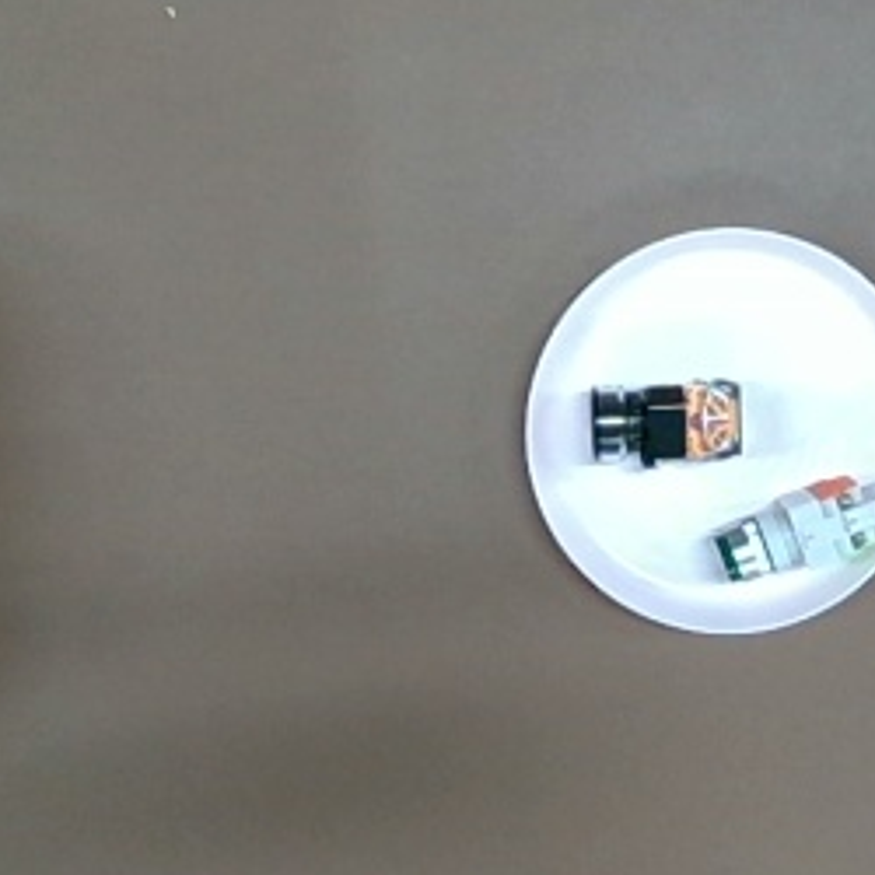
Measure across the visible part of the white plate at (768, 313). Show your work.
Real size ≈ 18.5 cm
Edges: (729, 229), (729, 631)
Apparent size = 631 − 229 = 402 px
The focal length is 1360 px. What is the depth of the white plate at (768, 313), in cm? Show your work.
Distance = focal length × real size / apparent size = 1360 × 18.5 / 402 = 62.6 cm
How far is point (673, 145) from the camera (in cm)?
62.1
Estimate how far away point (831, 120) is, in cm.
61.8
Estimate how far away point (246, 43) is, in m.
0.621
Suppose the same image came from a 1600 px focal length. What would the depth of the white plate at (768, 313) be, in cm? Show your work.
Distance = focal length × real size / apparent size = 1600 × 18.5 / 402 = 73.6 cm
